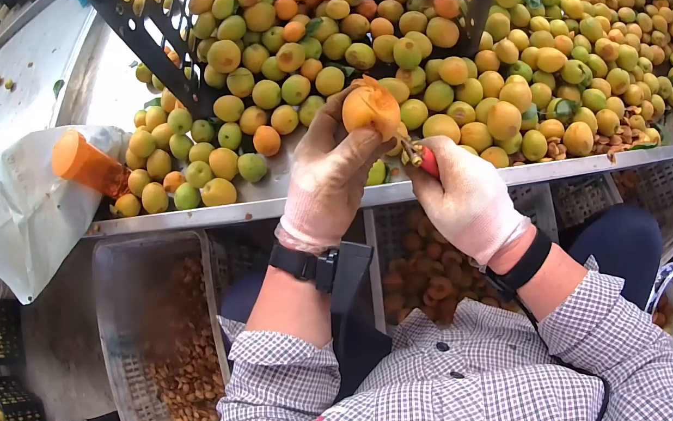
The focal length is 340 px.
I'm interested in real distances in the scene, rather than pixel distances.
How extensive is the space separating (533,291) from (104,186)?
63.5 cm

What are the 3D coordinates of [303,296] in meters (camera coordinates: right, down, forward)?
(-0.034, 0.084, 0.320)

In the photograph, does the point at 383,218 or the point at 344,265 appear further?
the point at 383,218

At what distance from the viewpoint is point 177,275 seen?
819 millimetres

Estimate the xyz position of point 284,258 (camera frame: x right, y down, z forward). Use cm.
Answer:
(-5.1, 4.6, 31.9)

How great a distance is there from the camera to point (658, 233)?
316 millimetres

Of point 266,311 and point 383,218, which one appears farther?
point 383,218

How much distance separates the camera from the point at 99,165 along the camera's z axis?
47.0 cm

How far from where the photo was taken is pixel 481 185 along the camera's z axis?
0.892 ft

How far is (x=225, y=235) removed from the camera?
729 mm

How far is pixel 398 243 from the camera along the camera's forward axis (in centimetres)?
81.8

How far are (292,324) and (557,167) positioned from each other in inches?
15.53

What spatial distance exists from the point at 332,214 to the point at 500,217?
0.153 metres

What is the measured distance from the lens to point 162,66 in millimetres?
378

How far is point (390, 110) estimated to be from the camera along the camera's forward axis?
283 mm

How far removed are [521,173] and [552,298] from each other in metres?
0.196

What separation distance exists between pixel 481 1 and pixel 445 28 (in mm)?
90

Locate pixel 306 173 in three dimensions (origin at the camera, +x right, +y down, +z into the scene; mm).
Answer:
(-28, -34, 303)

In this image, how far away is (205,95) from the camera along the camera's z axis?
0.503 m

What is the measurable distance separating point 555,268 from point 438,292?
484 mm
